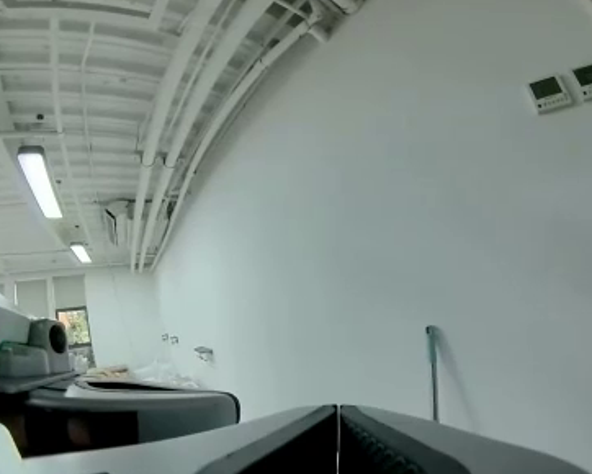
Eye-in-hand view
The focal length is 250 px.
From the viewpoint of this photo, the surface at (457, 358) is 52.0 centimetres away.
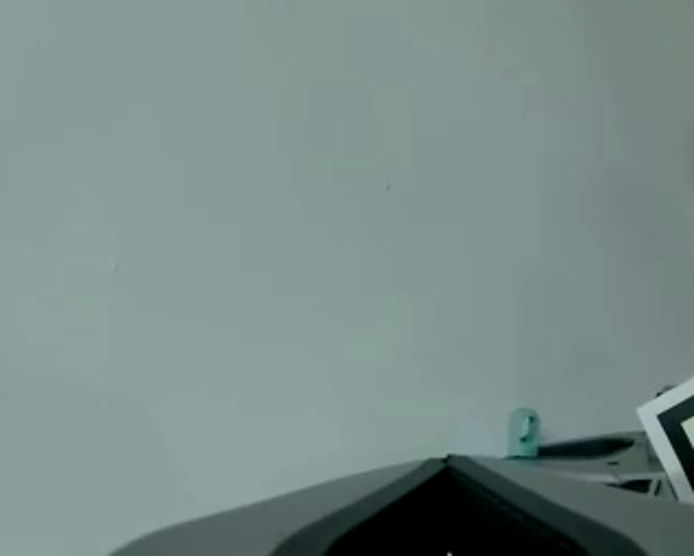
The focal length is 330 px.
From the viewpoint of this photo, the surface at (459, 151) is 23.3 centimetres away.
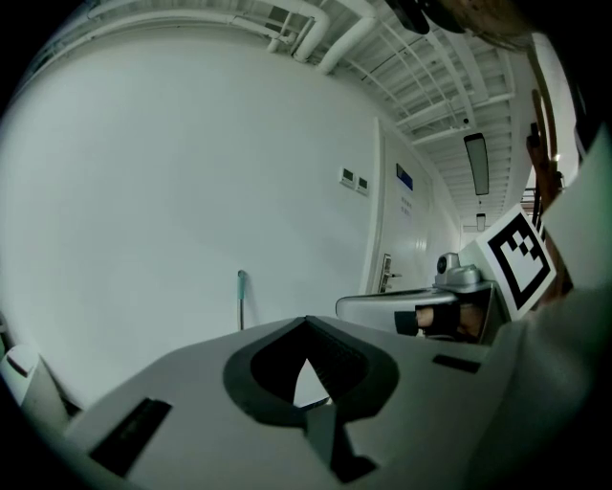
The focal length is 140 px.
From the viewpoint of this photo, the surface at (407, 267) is 109.2 centimetres away.
